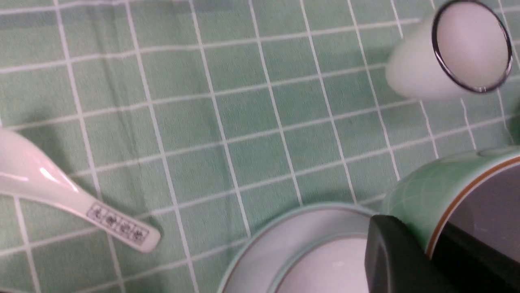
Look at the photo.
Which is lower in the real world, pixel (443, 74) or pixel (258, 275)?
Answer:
Pixel (258, 275)
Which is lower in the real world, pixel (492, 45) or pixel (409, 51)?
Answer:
Pixel (409, 51)
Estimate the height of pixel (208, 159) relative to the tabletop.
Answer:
0.0 inches
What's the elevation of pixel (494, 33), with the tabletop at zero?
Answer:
2.8 inches
